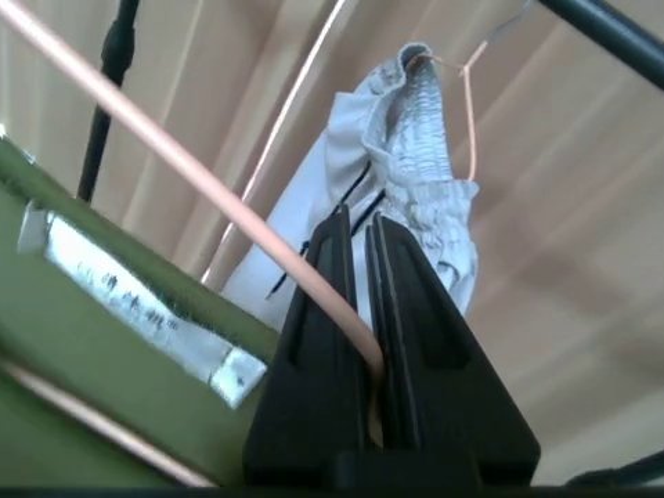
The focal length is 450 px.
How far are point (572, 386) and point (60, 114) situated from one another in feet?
4.14

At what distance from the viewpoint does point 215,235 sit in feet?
3.42

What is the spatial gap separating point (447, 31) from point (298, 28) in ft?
0.80

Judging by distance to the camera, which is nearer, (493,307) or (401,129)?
(401,129)

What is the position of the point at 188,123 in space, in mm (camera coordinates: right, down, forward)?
(-290, -253, 903)

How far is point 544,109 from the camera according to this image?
2.046 ft

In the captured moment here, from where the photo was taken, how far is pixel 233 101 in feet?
2.71

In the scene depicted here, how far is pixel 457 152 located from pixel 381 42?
7.97 inches

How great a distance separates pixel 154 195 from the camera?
1.07 metres

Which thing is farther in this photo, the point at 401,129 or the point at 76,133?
the point at 76,133

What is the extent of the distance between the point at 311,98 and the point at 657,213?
54.4cm

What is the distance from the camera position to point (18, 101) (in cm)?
109.5

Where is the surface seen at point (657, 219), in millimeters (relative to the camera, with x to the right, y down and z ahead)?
(463, -42, 637)

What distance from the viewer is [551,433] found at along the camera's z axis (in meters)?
0.94

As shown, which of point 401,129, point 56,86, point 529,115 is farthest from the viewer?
point 56,86

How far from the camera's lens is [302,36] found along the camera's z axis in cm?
72.5

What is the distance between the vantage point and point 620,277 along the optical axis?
0.71 metres

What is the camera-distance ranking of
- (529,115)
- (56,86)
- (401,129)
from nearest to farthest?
(401,129) < (529,115) < (56,86)

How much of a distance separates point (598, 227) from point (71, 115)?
1108 millimetres

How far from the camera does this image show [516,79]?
0.61m

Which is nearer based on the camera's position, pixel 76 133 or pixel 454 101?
pixel 454 101

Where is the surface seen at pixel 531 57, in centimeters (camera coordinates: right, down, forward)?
(26.3, -25.3, 59.1)

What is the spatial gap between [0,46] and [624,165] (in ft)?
4.21
